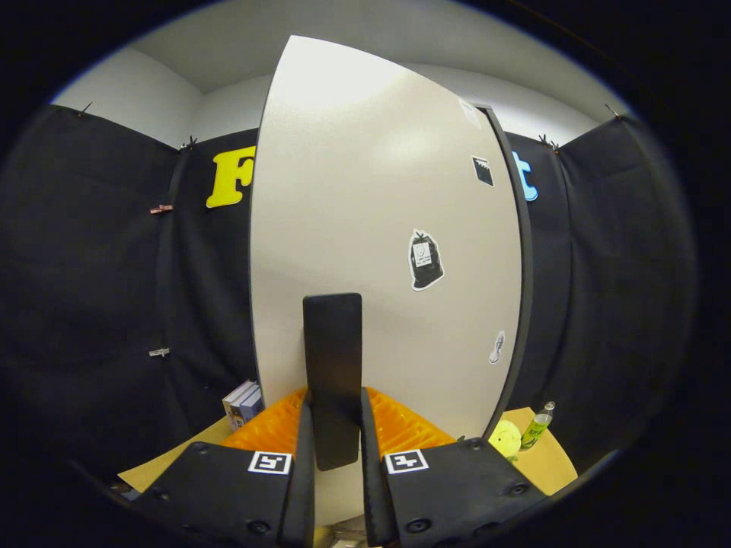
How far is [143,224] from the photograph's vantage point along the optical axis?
69.5 centimetres

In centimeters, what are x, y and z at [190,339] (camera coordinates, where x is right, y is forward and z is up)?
(-71.0, 80.8, -30.3)

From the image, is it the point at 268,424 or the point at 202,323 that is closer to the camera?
the point at 268,424

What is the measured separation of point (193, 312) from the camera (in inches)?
32.35

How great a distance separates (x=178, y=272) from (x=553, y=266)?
156.1cm

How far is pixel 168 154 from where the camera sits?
77.5cm

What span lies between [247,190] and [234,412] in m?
0.859

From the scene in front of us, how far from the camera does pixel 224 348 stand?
2.682 ft

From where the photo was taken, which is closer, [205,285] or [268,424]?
[268,424]

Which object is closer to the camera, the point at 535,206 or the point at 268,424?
the point at 268,424

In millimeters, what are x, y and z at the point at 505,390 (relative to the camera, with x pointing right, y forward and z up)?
(216, 293, -194)

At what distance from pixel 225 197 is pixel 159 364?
0.848 metres

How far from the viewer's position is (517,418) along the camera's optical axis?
23.64 inches

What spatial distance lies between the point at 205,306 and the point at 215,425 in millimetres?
521

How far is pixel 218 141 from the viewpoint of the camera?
2.744 ft

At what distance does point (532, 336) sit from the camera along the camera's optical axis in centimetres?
85.5

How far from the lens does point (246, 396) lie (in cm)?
49.6

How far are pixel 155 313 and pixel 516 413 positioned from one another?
1468 mm

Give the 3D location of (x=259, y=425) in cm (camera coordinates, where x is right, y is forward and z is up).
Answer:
(-4.7, 8.7, -8.1)

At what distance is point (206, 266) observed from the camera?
2.707 ft

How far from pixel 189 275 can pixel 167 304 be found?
0.180 m
